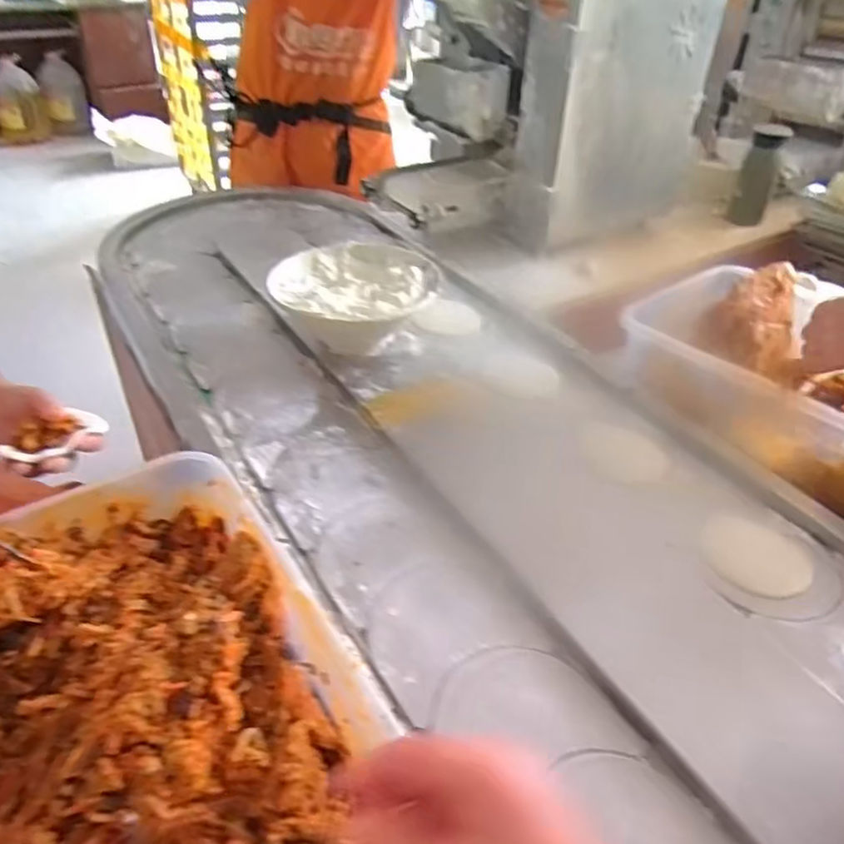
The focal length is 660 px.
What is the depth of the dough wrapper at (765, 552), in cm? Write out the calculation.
Opposite edges: (700, 536), (813, 581)
Actual span: about 11.4 cm
Apparent span = sqrt((813 - 700)^2 + (581 - 536)^2) = 122 px
Depth = focal length * actual span / apparent span = 660 * 11.4 / 122 = 61.7 cm
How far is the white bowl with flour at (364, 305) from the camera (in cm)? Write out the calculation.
Opposite edges: (266, 287), (439, 287)
Actual span: about 23.7 cm
Apparent span = 439 - 266 = 173 px
Depth = focal length * actual span / apparent span = 660 * 23.7 / 173 = 90.4 cm
